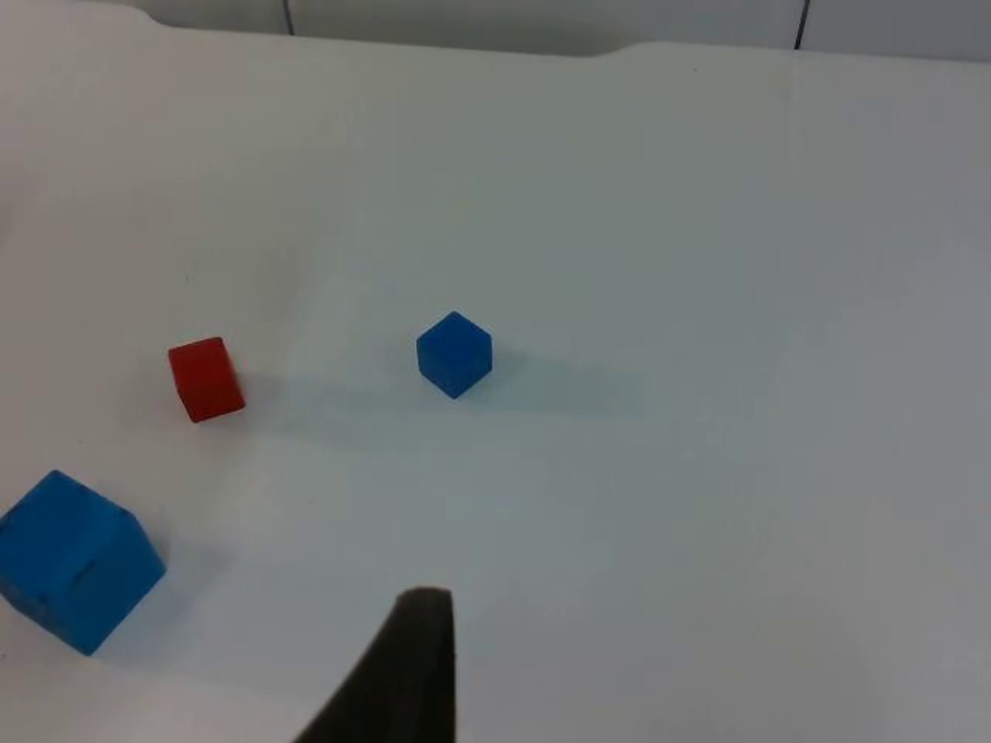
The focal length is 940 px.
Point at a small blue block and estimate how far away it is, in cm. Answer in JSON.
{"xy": [454, 353], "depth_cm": 48.7}
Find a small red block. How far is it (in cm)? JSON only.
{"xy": [206, 380], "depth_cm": 48.1}
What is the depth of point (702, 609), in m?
0.420
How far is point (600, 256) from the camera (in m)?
0.573
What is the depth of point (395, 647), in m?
0.098
